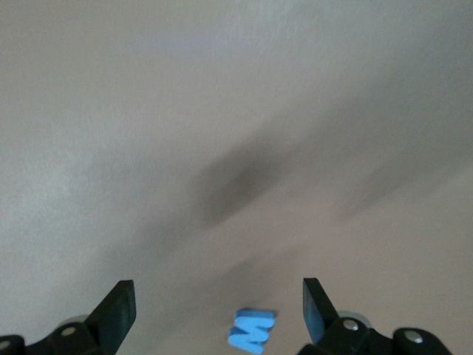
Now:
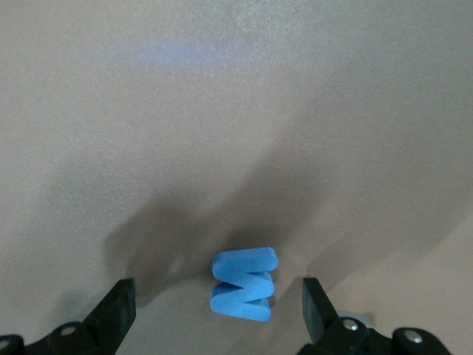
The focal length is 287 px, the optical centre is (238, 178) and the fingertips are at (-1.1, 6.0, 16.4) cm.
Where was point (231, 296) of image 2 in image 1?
[242, 337]
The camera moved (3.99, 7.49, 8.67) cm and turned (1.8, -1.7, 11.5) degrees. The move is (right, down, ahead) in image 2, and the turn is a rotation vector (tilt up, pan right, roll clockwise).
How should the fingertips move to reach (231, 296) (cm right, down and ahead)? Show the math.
Match in image 1: (242, 337)
Lens distortion: small
Corrected for the turn = (242, 337) rotated by (-1.8, 1.7, -11.5) degrees = (284, 344)
Shift in x = 284 − 231 = 53 px
Pixels from centre = 284 − 238 = 46 px
Depth = (focal length × move right − pixels from centre × move ahead) / shift = (287 × 3.99 − 46 × 8.67) / 53 = (1145.13 − 398.82) / 53 = 746.31 / 53 = 14.1 cm
Right of the camera = (x − centre x) × depth / focal length = (231 − 238) × 14.1 / 287 = -0.3 cm
Down from the camera = (y − centre y) × depth / focal length = (296 − 178) × 14.1 / 287 = 5.8 cm
From the fingertips = (right, down, depth) − fingertips = (-0.3, 5.8, 14.1) − (-1.1, 6.0, 16.4) = (0.8, -0.2, -2.3) cm
Between the fingers? yes
